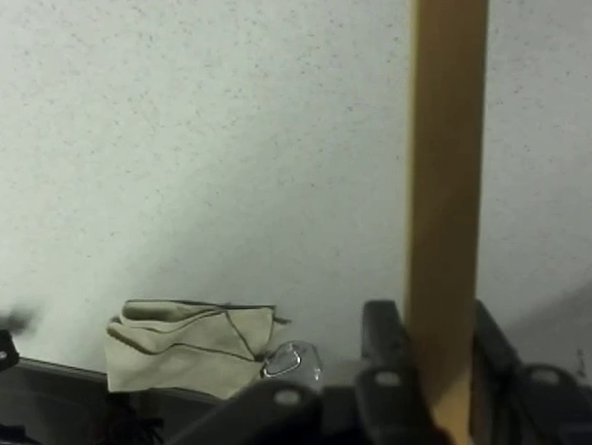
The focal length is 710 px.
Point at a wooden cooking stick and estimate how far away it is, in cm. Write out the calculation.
Position in the image: (446, 129)
Opposite edges: (408, 175), (481, 178)
Span in pixels = √((481 - 408)² + (178 - 175)²) = 73 px
Actual span ≈ 1.4 cm
Depth = focal length · actual span / span in pixels = 710 · 1.4 / 73 = 13.6 cm
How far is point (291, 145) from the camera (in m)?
0.43
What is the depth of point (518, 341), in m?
0.65
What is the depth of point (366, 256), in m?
0.55
